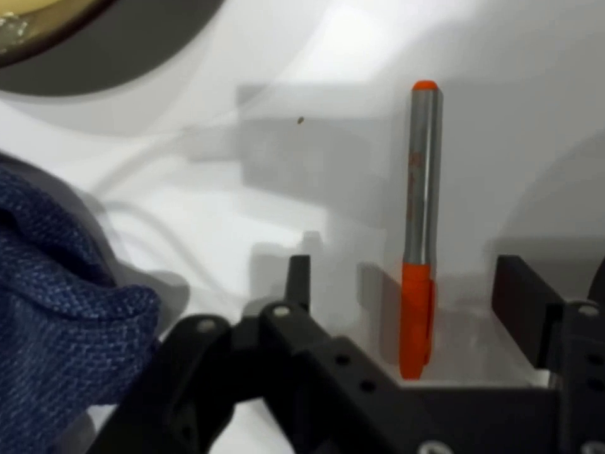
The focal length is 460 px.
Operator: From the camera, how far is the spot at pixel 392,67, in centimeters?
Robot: The spot at pixel 392,67 sits about 17.9 cm away.
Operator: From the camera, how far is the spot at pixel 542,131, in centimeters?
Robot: The spot at pixel 542,131 sits about 18.1 cm away.
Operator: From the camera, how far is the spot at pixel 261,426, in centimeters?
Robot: The spot at pixel 261,426 sits about 25.5 cm away.
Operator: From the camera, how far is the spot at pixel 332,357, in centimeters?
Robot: The spot at pixel 332,357 sits about 9.5 cm away.
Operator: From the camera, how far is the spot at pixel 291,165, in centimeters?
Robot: The spot at pixel 291,165 sits about 19.8 cm away.
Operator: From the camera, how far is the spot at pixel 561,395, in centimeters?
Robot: The spot at pixel 561,395 sits about 8.3 cm away.
